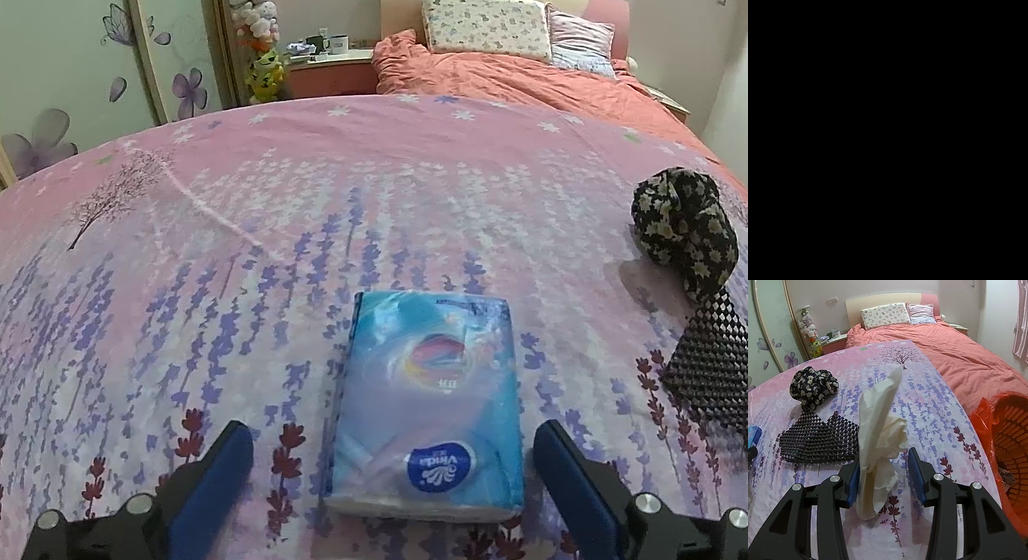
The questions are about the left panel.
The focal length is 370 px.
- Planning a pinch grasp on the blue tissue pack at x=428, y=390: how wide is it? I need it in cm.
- 5.4 cm.
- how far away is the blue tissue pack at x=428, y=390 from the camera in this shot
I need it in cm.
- 10.5 cm.
